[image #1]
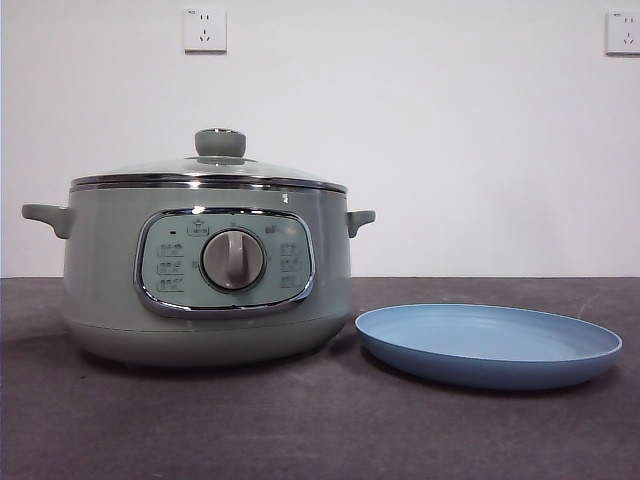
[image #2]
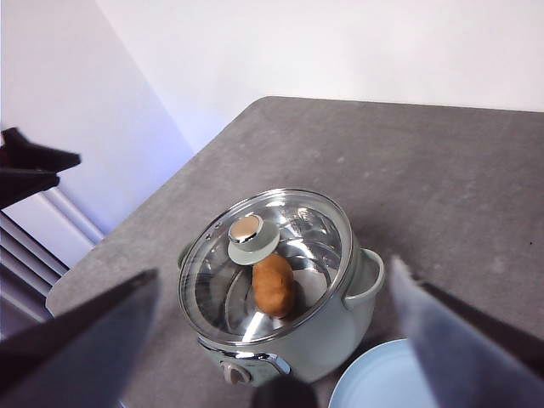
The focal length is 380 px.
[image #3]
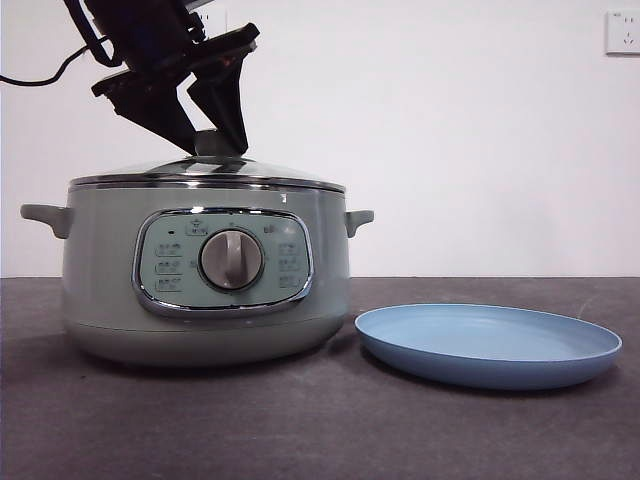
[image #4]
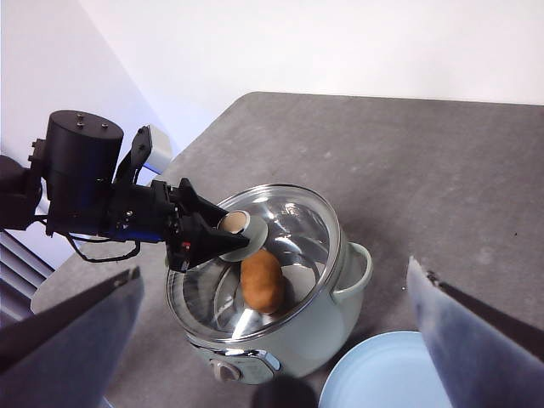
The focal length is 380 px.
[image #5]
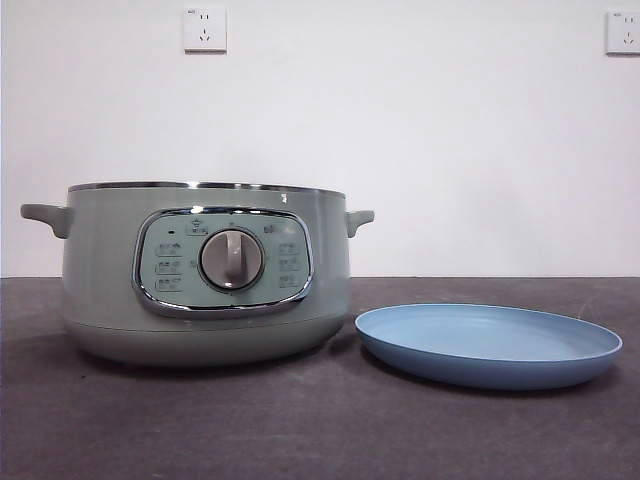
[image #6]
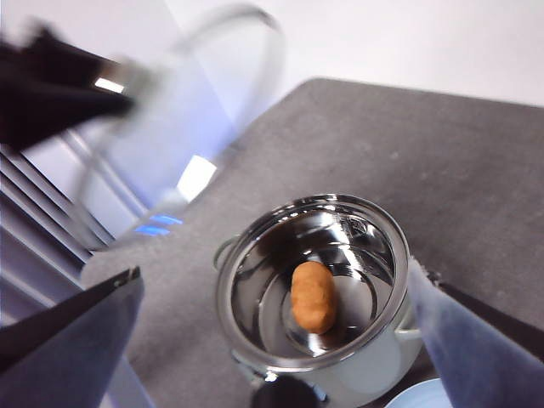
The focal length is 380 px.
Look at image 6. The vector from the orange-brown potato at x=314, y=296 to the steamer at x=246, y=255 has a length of 4.4 inches.
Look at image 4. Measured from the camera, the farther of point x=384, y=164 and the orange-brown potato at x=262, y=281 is point x=384, y=164.
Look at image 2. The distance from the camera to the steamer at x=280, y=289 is 19.4 inches.
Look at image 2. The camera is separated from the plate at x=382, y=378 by 18.1 inches.
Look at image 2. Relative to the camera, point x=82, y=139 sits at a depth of 57.0 inches.
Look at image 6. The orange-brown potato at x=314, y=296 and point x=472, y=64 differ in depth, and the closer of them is the orange-brown potato at x=314, y=296.
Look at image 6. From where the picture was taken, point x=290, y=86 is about 47.7 inches away.
